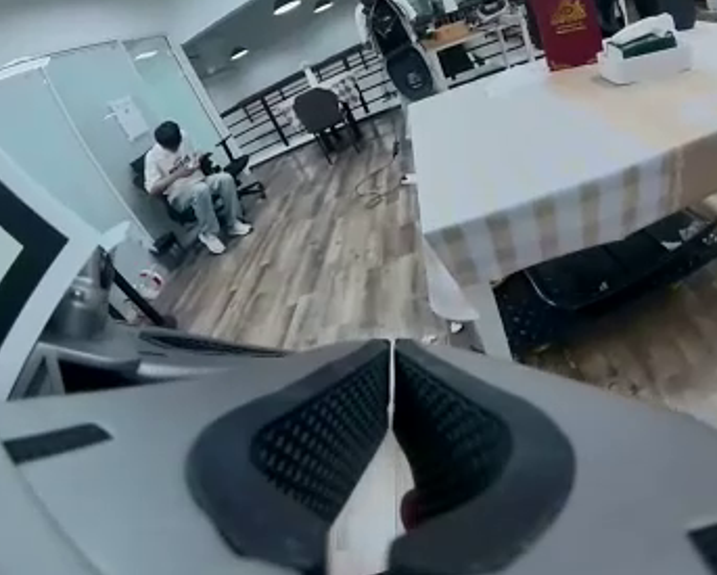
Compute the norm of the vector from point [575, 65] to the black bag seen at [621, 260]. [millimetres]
643 millimetres.

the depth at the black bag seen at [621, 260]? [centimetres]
83.1 centimetres.

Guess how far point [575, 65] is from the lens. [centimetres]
62.6 centimetres.

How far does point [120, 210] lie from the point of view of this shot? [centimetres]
260.2 centimetres.

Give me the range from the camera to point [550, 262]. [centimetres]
96.9 centimetres.

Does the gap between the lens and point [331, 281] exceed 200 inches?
No.

